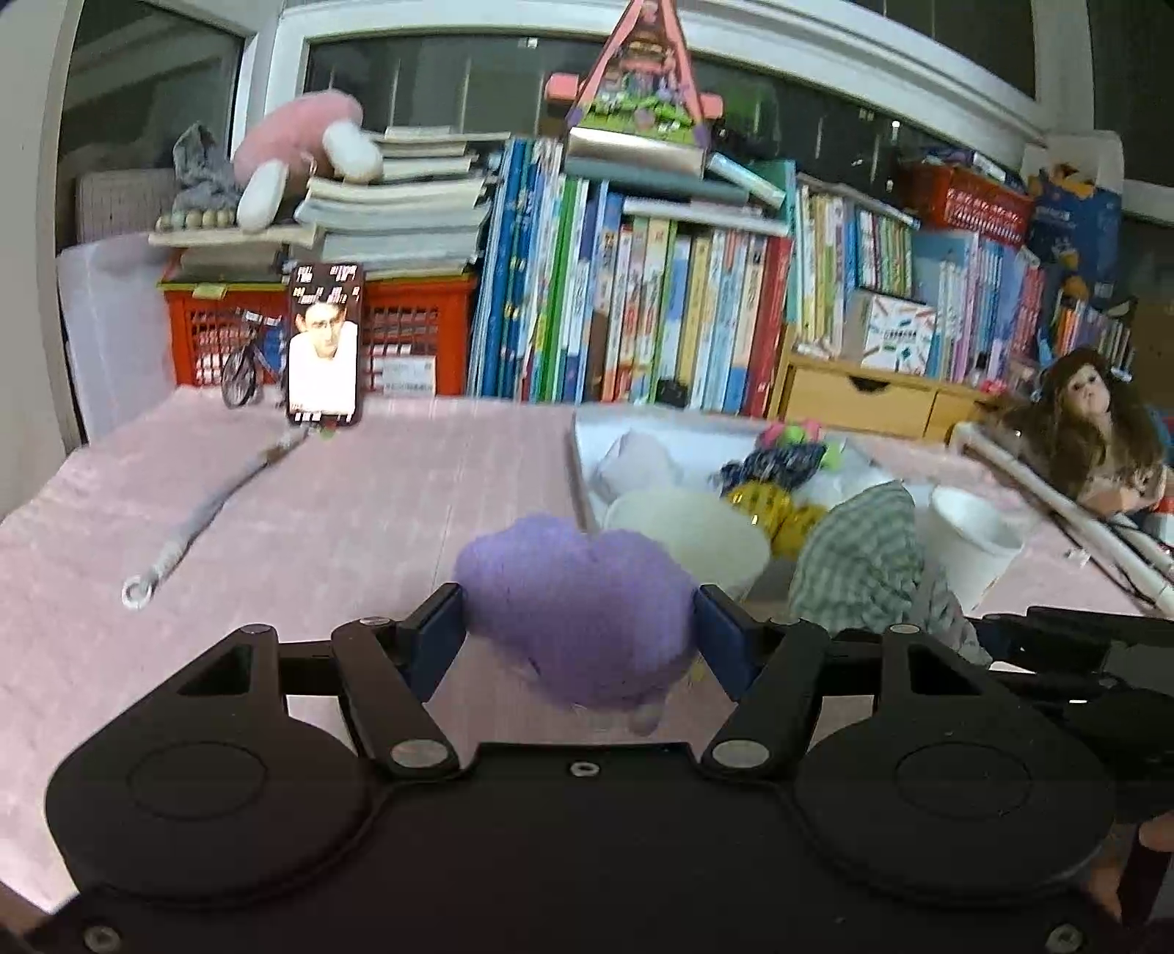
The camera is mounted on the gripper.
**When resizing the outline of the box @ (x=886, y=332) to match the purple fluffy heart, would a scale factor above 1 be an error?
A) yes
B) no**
A

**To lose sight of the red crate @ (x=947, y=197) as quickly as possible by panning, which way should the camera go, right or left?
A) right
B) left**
B

